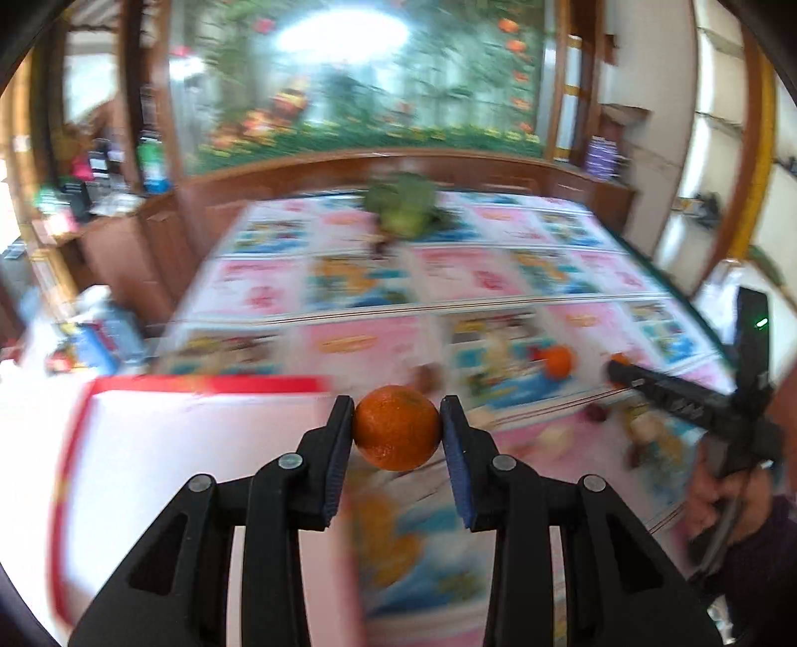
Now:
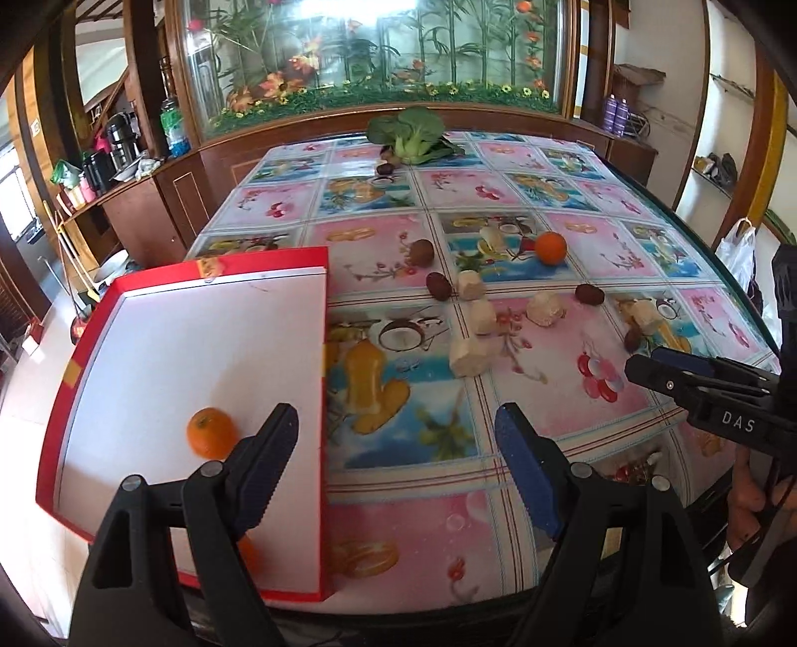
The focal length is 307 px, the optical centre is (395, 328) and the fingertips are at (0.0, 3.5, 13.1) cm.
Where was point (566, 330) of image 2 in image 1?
[572, 459]
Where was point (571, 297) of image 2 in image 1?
[577, 417]
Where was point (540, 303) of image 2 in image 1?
[548, 433]
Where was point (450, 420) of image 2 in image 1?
[462, 569]
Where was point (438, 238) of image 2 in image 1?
[439, 352]
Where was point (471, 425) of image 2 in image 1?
[481, 572]
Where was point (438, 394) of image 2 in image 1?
[450, 546]
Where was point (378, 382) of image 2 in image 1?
[392, 538]
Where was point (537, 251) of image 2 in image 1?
[542, 362]
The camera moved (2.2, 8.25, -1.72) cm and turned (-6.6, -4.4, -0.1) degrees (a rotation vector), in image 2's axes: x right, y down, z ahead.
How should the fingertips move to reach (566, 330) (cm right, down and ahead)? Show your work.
Match in image 1: (572, 459)
Lens distortion: too large to triangulate
Estimated depth ≈ 22.2 cm
Right of the camera ≈ 13.9 cm
Down from the camera ≈ 0.2 cm
Offset = (right, down, depth) − fingertips = (13.9, 0.2, 22.2) − (0.0, 3.5, 13.1) = (13.9, -3.3, 9.1) cm
Between the fingers? no
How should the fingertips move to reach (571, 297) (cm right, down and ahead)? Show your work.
Match in image 1: (577, 417)
Lens distortion: too large to triangulate
Estimated depth ≈ 24.7 cm
Right of the camera ≈ 16.1 cm
Down from the camera ≈ -2.8 cm
Offset = (right, down, depth) − fingertips = (16.1, -2.8, 24.7) − (0.0, 3.5, 13.1) = (16.1, -6.3, 11.6) cm
Between the fingers? no
